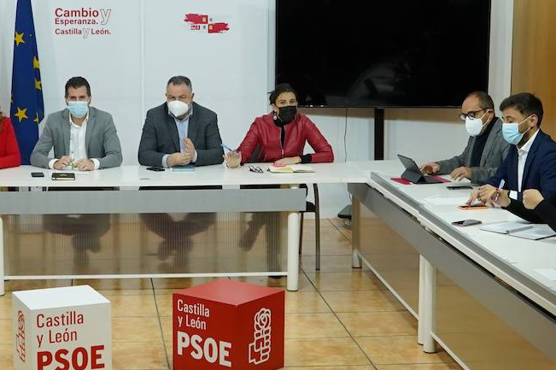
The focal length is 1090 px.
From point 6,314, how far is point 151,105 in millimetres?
2946

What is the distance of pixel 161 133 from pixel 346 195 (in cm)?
250

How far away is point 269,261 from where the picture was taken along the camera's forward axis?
6909mm

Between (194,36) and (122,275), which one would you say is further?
(194,36)

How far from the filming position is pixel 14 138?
7.23 meters

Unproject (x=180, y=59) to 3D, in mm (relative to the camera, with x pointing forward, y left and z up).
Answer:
(8701, 783, 1011)

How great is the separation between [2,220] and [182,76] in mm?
1863

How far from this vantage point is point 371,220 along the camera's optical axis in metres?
7.03

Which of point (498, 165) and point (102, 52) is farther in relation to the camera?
point (102, 52)

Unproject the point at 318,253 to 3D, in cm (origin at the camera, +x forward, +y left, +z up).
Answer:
(753, -28, -47)

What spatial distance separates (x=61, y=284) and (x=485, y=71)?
3.84m

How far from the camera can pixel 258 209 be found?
21.8 ft

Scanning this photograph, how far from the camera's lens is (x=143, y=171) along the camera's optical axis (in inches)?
275

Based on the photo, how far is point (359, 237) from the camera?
24.2 feet

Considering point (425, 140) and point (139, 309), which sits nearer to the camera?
point (139, 309)

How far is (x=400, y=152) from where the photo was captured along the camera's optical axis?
360 inches

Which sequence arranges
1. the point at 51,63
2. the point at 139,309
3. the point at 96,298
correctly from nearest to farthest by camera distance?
the point at 96,298 < the point at 139,309 < the point at 51,63

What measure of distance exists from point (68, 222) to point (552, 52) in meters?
3.86

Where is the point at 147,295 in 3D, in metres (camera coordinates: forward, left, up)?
(6.67, 0.81, -0.68)

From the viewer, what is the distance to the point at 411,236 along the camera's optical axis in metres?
5.84

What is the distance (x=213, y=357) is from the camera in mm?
5100

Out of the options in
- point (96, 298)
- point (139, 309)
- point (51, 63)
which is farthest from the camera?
point (51, 63)

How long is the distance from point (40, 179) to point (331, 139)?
3166mm
